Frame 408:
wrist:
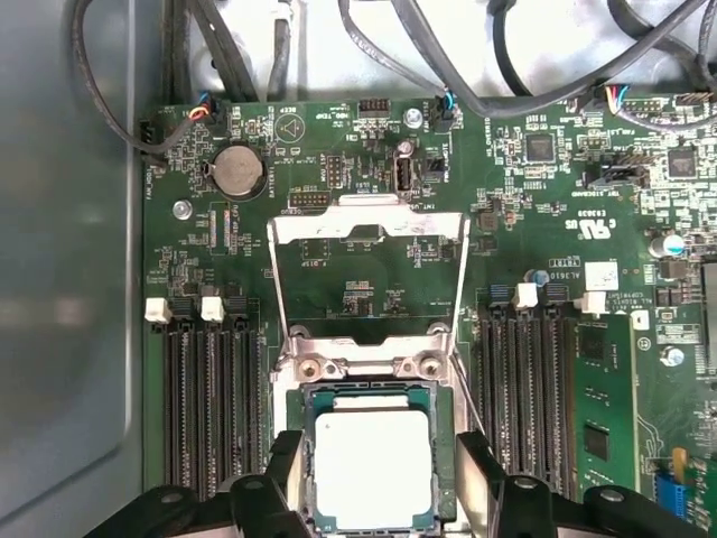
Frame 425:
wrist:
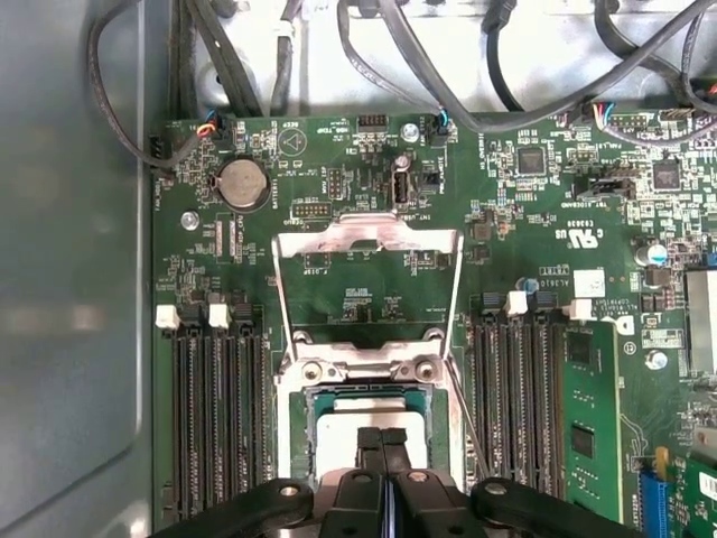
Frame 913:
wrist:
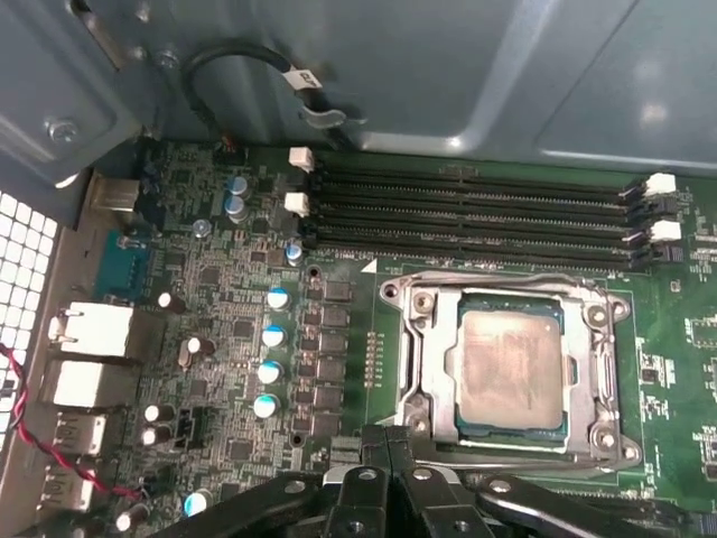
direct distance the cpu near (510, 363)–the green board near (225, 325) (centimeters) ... 11.2
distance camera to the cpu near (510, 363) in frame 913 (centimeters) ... 16.8
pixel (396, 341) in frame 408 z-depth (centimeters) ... 16.9
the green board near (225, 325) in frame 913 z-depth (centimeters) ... 17.9
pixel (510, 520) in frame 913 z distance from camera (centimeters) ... 10.3
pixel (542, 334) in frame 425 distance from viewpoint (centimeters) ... 18.0
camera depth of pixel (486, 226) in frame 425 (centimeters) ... 18.6
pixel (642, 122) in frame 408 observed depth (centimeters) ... 16.4
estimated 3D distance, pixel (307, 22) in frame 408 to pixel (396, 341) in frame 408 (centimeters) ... 14.7
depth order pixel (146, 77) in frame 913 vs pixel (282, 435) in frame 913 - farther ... pixel (282, 435) in frame 913
